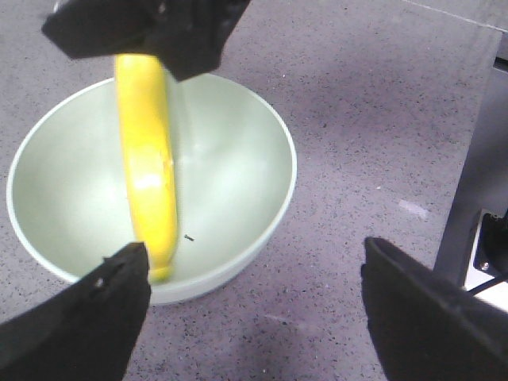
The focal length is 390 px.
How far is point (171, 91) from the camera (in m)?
0.336
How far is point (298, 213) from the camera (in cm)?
36.6
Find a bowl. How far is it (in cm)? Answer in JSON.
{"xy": [239, 152], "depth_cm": 34.8}
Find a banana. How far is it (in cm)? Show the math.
Position in the image: (149, 170)
Edges: (124, 169), (173, 164)
Span in pixels = sqrt((173 - 124)**2 + (169 - 164)**2) = 49 px
True span ~ 3.8 cm
Distance from the camera = focal length * true span / span in pixels = 390 * 3.8 / 49 = 30.2 cm
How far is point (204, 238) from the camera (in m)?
0.327
